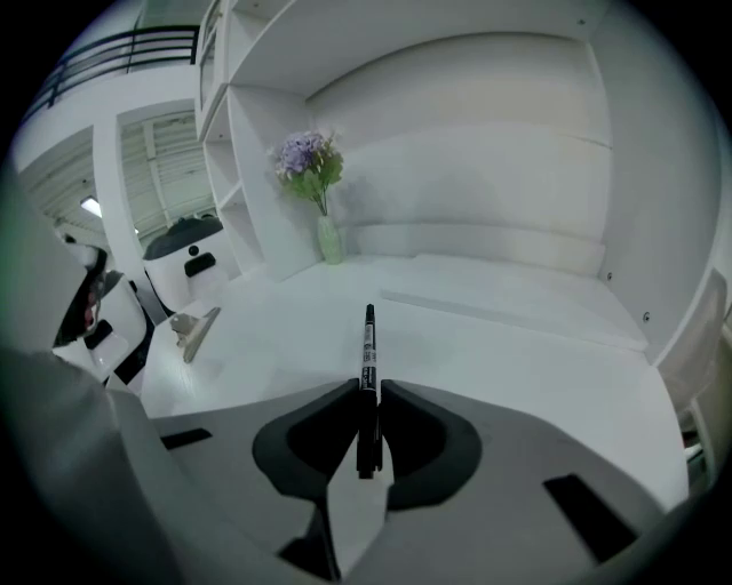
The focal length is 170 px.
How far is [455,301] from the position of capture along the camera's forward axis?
0.227m

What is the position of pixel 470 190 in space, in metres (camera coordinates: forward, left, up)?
(0.285, -0.210, 0.218)

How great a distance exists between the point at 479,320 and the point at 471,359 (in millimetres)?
62

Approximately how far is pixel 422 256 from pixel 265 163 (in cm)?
43.3

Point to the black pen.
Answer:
(366,344)

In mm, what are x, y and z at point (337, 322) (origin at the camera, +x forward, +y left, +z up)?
(239, 40, -36)

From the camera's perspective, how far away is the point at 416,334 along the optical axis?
19.7 centimetres

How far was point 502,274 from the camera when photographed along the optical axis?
265 mm

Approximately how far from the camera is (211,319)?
1.001 feet

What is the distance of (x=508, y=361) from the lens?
139 mm

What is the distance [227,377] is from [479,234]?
0.502 meters

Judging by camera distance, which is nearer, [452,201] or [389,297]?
[389,297]

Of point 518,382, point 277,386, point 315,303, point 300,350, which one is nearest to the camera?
point 518,382

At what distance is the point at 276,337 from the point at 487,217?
444 millimetres

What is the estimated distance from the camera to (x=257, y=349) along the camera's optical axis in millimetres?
214

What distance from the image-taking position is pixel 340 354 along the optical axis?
0.189 metres

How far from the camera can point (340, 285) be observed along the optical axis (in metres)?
0.342

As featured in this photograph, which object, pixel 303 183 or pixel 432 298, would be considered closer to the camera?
pixel 432 298
